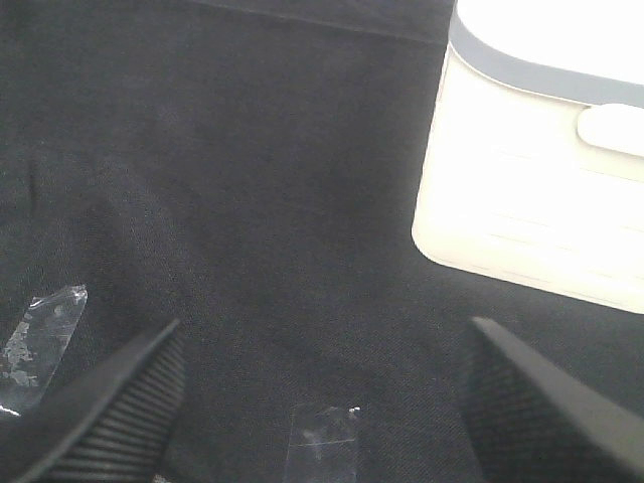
Q1. How far from the camera would you say the spot at (2,266) is?
A1. About 38 centimeters.

Q2. Please compare the spot at (354,123) and the spot at (432,379) and say which is nearer to the camera.
A2. That would be the spot at (432,379).

Q3. If I drew a straight line from the spot at (432,379) to the spot at (626,26), how long would it be?
A3. Just about 25 centimeters.

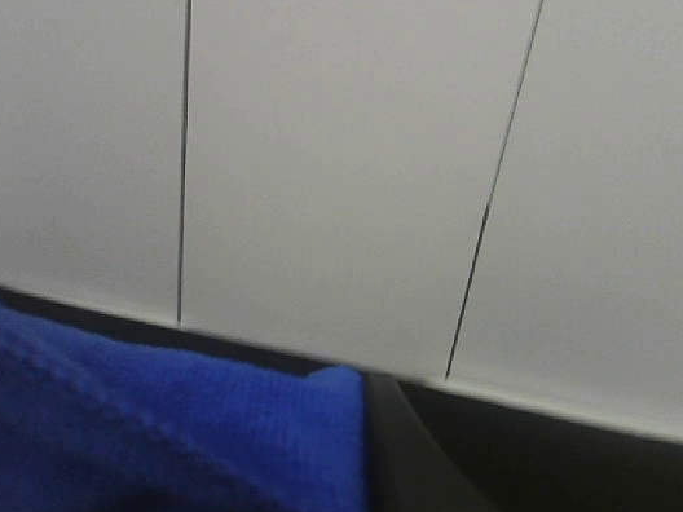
Q4. How far from the camera would you say the spot at (199,300) is?
A4. About 70 centimeters.

Q5. If I drew a straight line from the spot at (199,300) to the spot at (139,89), how long would it be?
A5. Just about 23 centimeters.

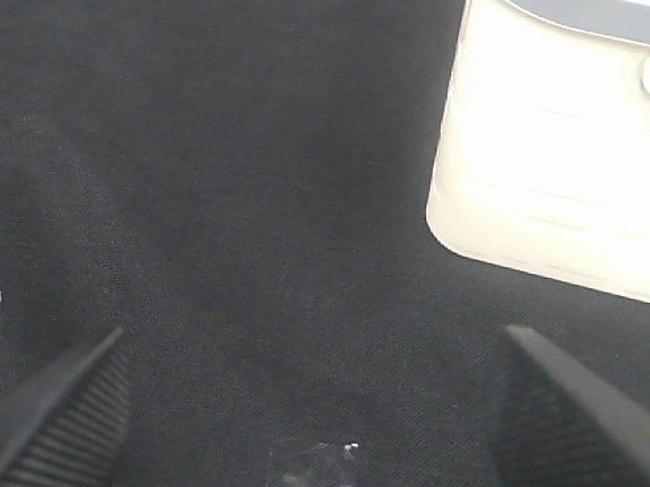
Q6. How far from the camera would you say the black mat at (219,108) is?
A6. About 48 centimeters.

Q7. If I drew a straight line from the black mat at (219,108) to the spot at (57,371), how long would it be?
A7. Just about 40 centimeters.

